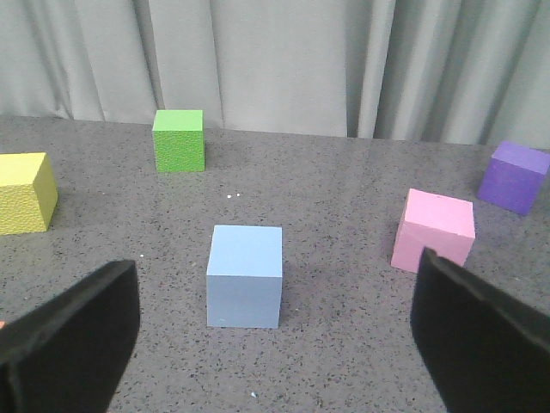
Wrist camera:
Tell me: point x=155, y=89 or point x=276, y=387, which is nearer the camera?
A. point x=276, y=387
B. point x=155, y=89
A
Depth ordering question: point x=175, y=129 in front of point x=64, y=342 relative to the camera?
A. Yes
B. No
B
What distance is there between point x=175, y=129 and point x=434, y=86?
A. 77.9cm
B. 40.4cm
B
